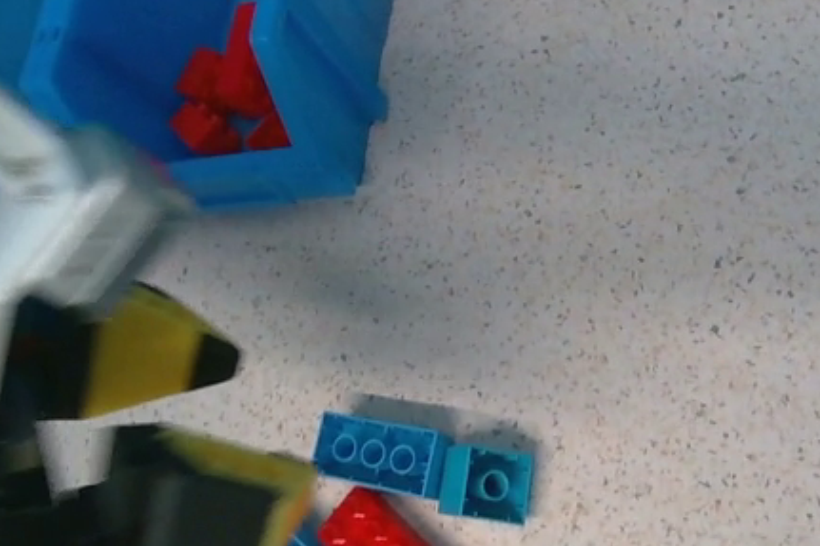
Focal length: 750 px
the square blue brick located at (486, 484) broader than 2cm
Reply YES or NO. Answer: YES
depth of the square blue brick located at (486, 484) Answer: About 33.8cm
